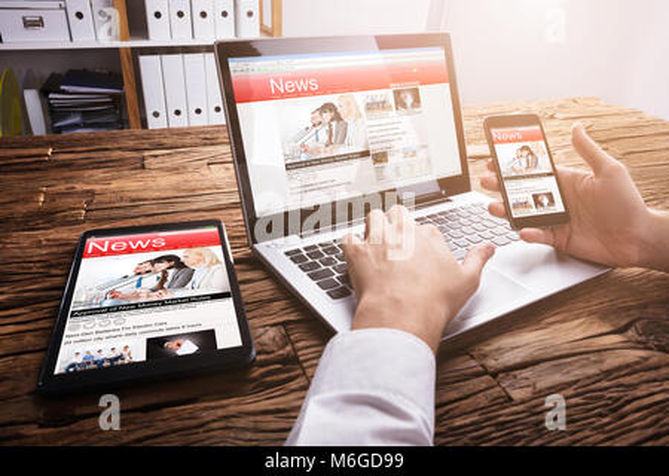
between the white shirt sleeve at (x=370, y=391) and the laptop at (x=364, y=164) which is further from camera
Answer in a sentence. Given the white shirt sleeve at (x=370, y=391) and the laptop at (x=364, y=164), the farther one from the lens is the laptop.
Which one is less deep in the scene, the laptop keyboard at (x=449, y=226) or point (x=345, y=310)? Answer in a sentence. Comparing how far the laptop keyboard at (x=449, y=226) and point (x=345, y=310) are from the camera, the nearer is point (x=345, y=310).
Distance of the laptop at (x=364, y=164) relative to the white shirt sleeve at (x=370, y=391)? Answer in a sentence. From the white shirt sleeve at (x=370, y=391) to the laptop at (x=364, y=164) it is 31.7 centimetres.
